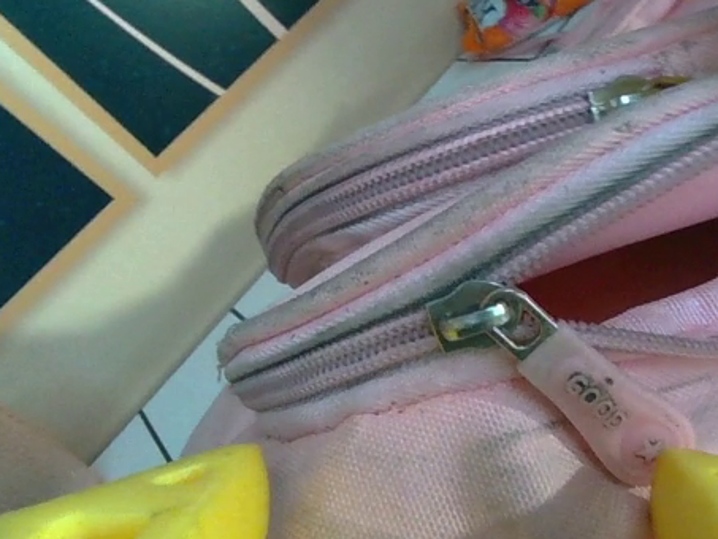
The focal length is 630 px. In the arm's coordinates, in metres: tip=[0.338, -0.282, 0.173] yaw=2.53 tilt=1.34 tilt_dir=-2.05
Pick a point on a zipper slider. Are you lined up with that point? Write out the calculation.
Zipper slider: at (476, 316)
Going straight down, the gripper lands at: (458, 479)
Gap right in the picture ≈ 0.013 m
Gap up in the picture ≈ 0.013 m
Picture right, in the arm's axes = (cos(yaw), sin(yaw)) = (cos(2.53), sin(2.53)) = (-0.819, 0.574)
Picture up, in the arm's axes = (-sin(yaw), cos(yaw)) = (-0.574, -0.819)
Move = gap right · picture right + gap up · picture up = 0.013 · (-0.819, 0.574) + 0.013 · (-0.574, -0.819) = (-0.018, -0.003) m
New position = tip + move = (0.338, -0.282) + (-0.018, -0.003) = (0.320, -0.285) m
Length of the move = √((-0.018)² + (-0.003)²) = 0.018 m
Lined up (within 0.02 m)? 0.018 < 0.02, so yes
